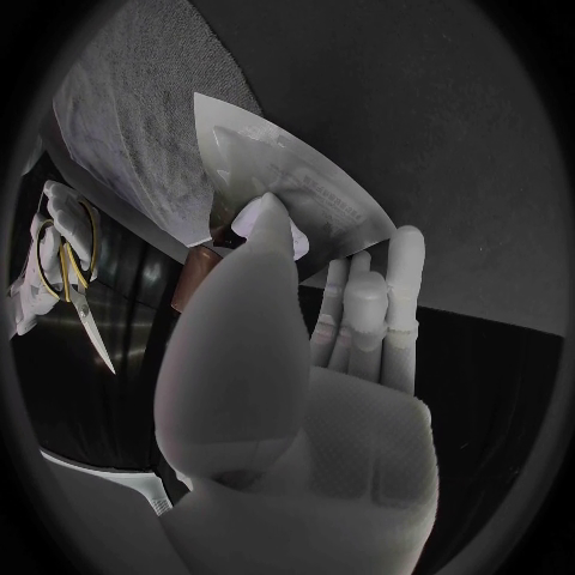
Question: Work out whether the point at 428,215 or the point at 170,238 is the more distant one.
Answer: point at 170,238

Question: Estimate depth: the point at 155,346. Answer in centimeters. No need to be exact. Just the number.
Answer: 97

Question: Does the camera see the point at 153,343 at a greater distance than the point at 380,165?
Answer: yep

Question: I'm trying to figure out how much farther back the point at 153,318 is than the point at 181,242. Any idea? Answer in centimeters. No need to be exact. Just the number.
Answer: 63

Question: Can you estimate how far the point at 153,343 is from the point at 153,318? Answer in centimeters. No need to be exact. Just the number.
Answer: 17

